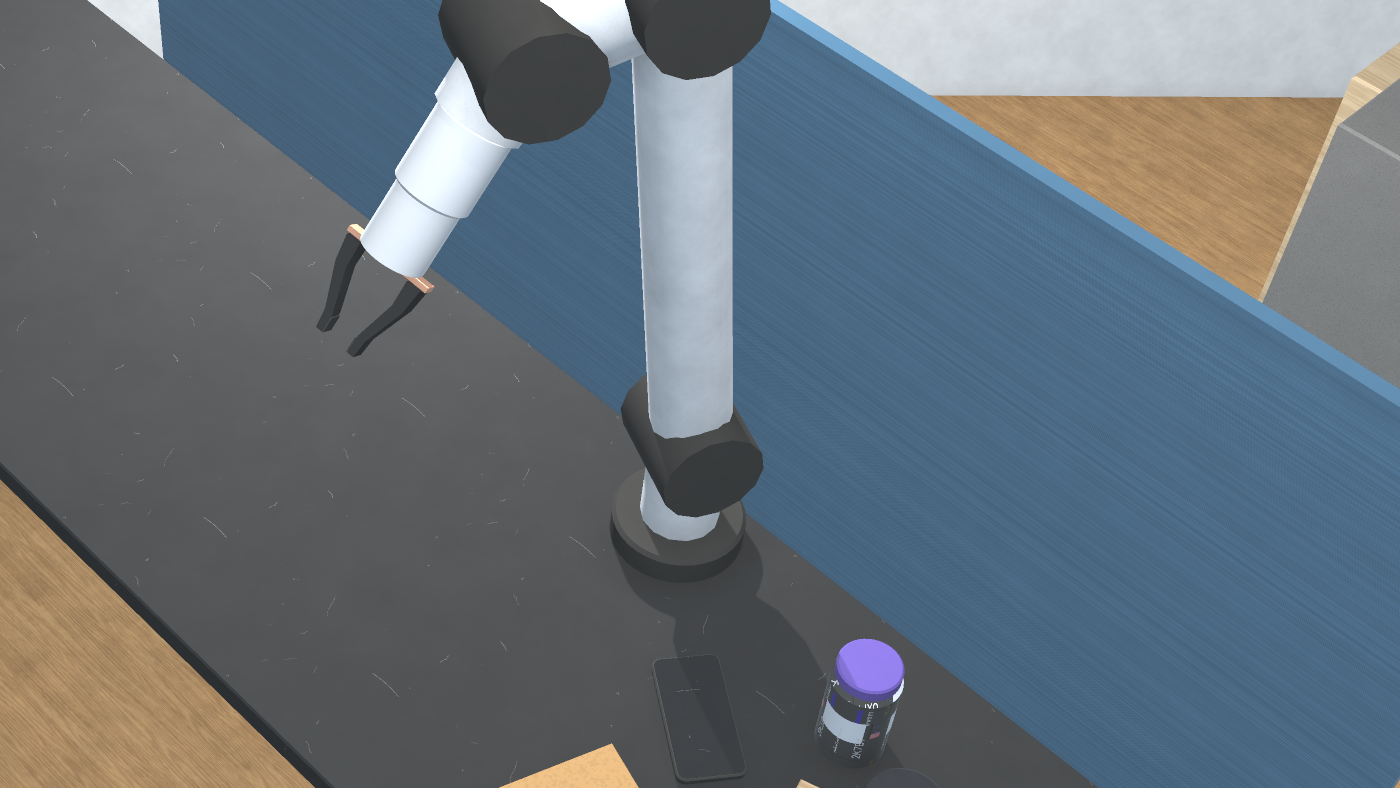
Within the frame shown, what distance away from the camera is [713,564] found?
6.664 feet

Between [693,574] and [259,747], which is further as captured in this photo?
[259,747]

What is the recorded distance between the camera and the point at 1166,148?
424.5 centimetres

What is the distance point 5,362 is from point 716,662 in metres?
0.833

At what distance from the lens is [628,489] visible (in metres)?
2.075

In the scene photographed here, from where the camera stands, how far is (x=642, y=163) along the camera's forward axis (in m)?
1.690

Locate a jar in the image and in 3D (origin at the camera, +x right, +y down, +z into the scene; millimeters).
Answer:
(859, 703), at (145, 281, 1831)

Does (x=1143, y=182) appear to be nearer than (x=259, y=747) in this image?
No

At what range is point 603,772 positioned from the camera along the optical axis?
1832mm

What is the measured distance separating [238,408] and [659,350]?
54.2 cm

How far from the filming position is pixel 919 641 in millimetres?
2324

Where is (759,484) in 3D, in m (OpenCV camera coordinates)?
(0.071, 0.108, 2.399)

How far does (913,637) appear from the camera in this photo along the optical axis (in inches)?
91.68

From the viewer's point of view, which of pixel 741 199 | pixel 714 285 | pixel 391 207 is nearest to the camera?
pixel 391 207

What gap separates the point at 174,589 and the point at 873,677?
2.249 feet

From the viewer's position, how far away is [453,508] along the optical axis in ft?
6.811

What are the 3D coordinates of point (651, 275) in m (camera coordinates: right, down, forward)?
(-0.043, -0.105, 1.783)

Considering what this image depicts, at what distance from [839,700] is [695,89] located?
58.9cm
